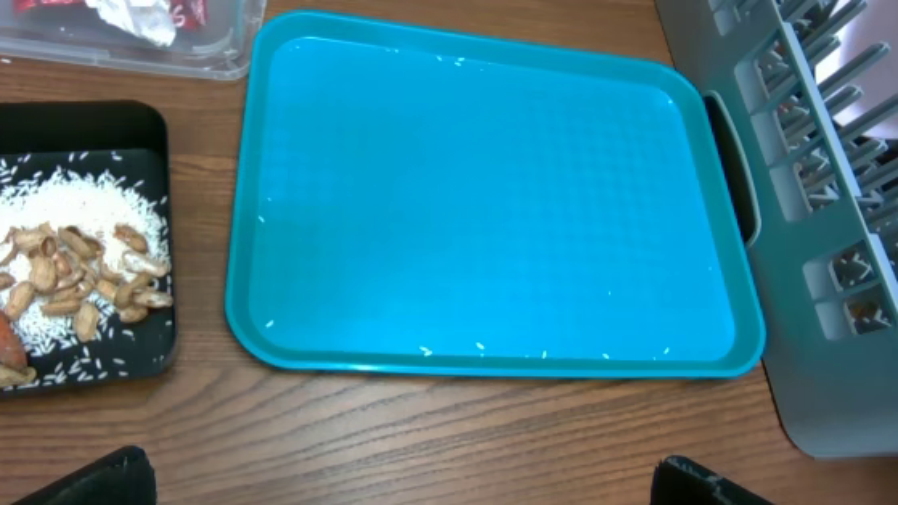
The left/right displacement of the dish rack at column 823, row 184 relative to the tool tip is 311 mm to the right.
Projected onto the approach axis, the distance from the fingertips to the dish rack at column 823, row 184 comes to 310 mm.
